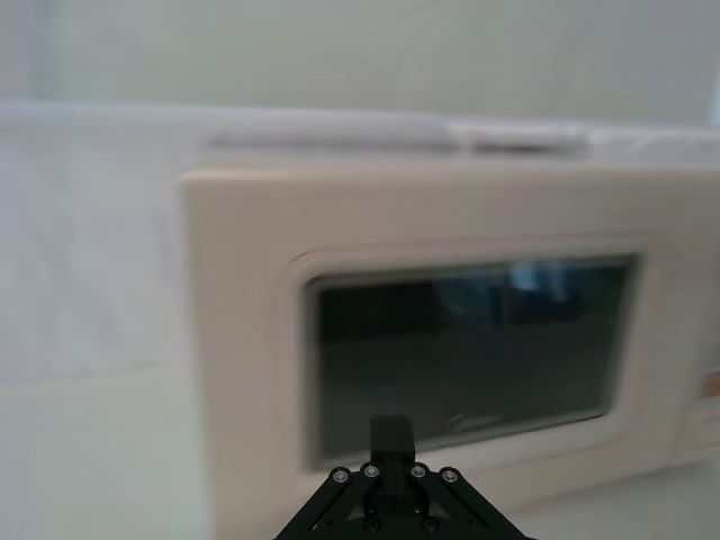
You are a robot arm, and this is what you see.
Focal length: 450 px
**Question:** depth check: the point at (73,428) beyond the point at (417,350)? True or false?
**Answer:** True

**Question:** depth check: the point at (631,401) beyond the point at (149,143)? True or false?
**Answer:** False

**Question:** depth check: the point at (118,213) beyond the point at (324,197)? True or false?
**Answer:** True

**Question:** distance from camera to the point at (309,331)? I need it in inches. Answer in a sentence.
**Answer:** In this image, the depth of the point at (309,331) is roughly 9.1 inches.

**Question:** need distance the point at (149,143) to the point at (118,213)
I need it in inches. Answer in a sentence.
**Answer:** Going straight from the point at (149,143) to the point at (118,213) covers 3.1 inches.

